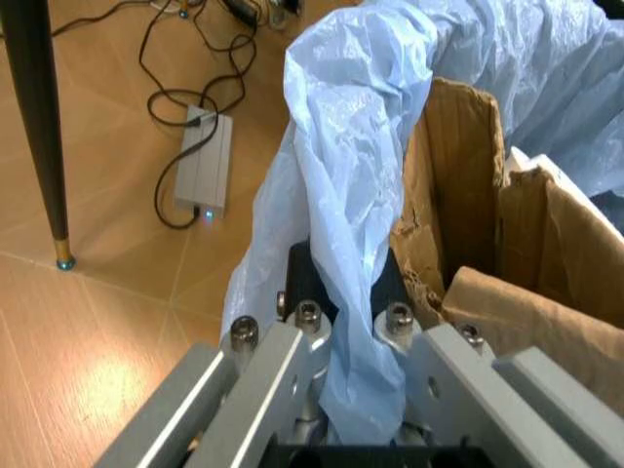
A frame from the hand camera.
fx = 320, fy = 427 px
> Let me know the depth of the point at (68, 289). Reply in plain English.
From the viewpoint of this photo, the point at (68, 289) is 706 mm away.
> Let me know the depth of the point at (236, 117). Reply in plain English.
From the viewpoint of this photo, the point at (236, 117) is 1040 mm away.
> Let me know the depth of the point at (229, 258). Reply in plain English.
From the viewpoint of this photo, the point at (229, 258) is 863 mm away.
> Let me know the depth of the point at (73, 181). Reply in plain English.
From the viewpoint of this photo, the point at (73, 181) is 790 mm away.
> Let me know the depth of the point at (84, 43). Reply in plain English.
From the viewpoint of this photo, the point at (84, 43) is 936 mm away.
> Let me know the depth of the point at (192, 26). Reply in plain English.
From the viewpoint of this photo, the point at (192, 26) is 1110 mm away.
